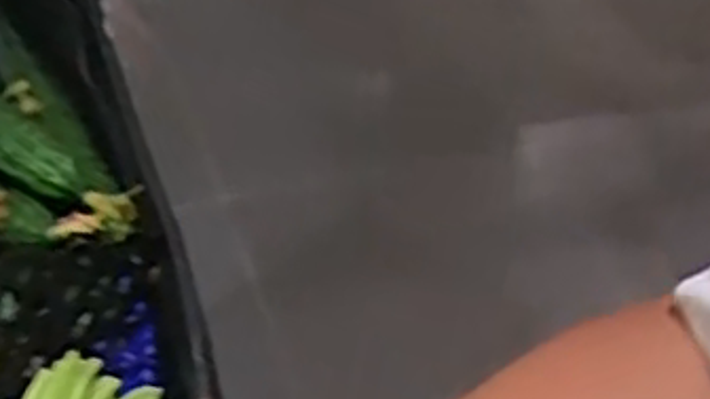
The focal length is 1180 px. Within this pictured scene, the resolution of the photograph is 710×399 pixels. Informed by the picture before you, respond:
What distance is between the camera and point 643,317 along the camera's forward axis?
37.6 cm

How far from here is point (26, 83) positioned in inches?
30.99

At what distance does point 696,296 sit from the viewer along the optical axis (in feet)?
1.163

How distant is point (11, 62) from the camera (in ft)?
2.682

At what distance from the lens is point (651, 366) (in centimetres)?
35.8

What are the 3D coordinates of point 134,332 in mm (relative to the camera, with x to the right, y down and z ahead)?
(-139, 84, 744)

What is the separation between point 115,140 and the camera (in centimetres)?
79.9

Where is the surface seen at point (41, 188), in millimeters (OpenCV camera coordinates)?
(-181, -6, 680)

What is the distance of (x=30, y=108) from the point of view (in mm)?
779

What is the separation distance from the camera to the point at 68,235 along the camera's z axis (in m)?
0.653

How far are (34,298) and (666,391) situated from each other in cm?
40.1

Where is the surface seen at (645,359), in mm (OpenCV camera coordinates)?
(88, 49, 360)

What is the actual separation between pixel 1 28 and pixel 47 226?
0.221m

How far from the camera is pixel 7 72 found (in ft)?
2.676
